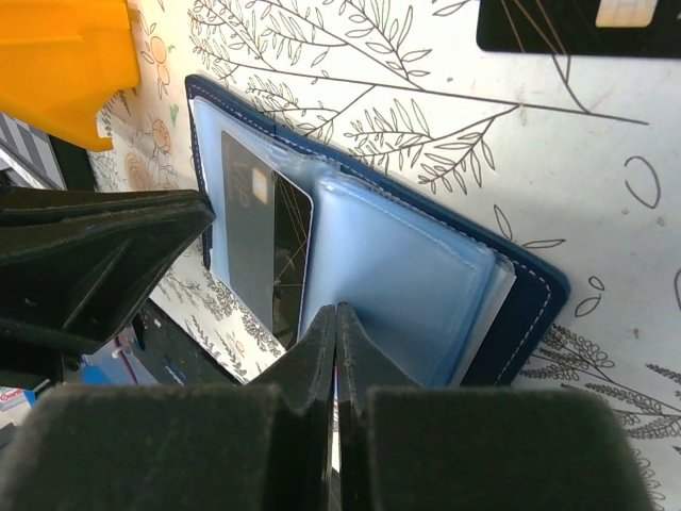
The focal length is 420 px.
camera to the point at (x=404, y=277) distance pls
12.2 cm, roughly.

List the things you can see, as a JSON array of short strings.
["card holder with clear pockets", "dark card in a pocket", "dark card on the table", "table covering with leaf drawings", "orange object", "black gripper fingers"]

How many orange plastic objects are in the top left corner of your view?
There is one orange object in the top left corner.

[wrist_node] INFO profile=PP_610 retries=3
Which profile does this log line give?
The profile in the log line is PP_610.

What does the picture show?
Your black gripper is over an open dark blue card holder with clear plastic pockets, lying on a white surface printed with leafy branches.

